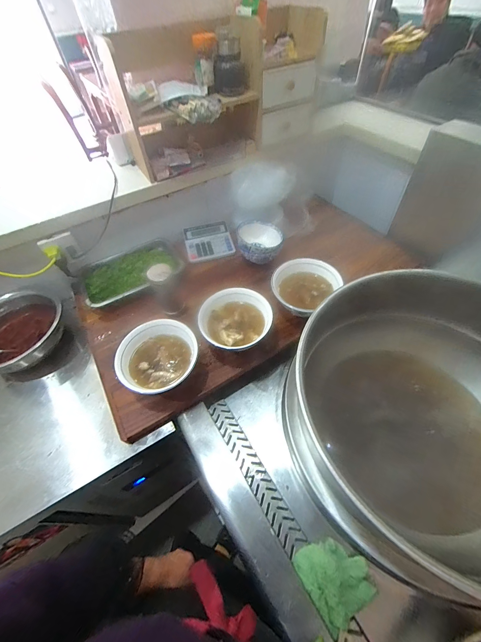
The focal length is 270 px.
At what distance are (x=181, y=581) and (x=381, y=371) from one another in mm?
668

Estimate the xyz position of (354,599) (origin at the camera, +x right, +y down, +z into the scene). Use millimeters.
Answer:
(193, 473, 458)

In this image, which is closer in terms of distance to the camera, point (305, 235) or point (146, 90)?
point (146, 90)

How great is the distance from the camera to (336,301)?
2.020 feet

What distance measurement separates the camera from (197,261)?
2.867 feet

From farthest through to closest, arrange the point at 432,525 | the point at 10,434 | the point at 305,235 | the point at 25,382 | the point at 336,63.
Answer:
the point at 336,63 > the point at 305,235 > the point at 25,382 > the point at 10,434 > the point at 432,525

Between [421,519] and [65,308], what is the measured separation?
1.079m

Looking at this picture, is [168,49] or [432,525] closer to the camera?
[432,525]

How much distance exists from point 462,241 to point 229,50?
1.015 m

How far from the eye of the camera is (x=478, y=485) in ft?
2.030

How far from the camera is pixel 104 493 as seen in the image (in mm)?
696

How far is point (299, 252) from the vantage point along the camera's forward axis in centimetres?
88.6

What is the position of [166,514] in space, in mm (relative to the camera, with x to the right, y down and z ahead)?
(-293, 767, 1066)

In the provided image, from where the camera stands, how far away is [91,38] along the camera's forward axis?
66.7cm

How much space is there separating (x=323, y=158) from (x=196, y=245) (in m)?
0.599

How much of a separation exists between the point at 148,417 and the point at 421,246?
3.930 ft

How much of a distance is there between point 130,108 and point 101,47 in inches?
7.87

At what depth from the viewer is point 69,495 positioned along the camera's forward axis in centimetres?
56.4

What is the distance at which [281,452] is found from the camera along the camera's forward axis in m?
0.626

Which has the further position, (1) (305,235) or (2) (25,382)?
(1) (305,235)

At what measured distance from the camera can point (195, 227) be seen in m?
0.963

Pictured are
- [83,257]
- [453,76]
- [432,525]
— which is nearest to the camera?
[432,525]

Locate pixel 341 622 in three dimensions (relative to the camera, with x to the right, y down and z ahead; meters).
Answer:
(0.168, 0.500, 0.447)
